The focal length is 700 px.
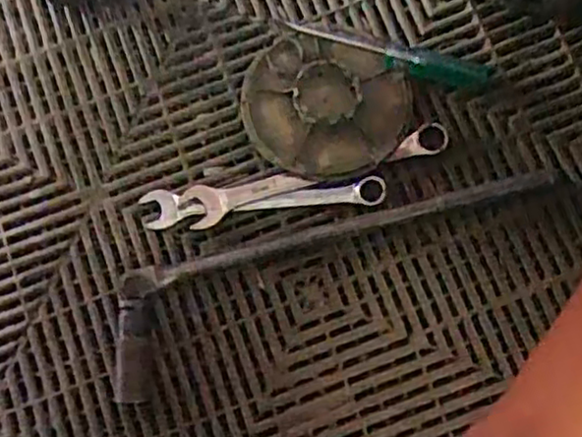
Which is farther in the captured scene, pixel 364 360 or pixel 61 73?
pixel 61 73

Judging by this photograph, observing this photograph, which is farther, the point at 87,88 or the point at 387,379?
the point at 87,88

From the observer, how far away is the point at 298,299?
1.897 feet

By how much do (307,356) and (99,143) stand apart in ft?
0.837

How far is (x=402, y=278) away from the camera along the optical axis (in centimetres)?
57.6

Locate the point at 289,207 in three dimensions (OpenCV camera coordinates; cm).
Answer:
(-0.1, -1.0, 58.8)

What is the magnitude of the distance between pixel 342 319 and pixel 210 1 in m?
0.304

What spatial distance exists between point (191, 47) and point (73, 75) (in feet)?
0.348

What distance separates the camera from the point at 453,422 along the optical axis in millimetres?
552

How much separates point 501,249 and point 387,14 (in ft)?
0.753

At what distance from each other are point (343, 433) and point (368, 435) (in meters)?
0.019

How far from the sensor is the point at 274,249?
0.577 metres

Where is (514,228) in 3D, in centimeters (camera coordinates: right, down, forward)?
(18.3, 0.8, 57.4)

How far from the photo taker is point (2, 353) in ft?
1.911

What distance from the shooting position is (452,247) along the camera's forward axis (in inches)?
22.71

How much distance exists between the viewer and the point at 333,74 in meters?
0.593

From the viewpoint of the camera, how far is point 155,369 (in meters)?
0.568

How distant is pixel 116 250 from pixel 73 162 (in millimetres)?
85

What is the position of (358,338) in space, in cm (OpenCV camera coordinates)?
(5.4, 9.6, 57.0)

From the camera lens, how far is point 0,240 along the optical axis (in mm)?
594
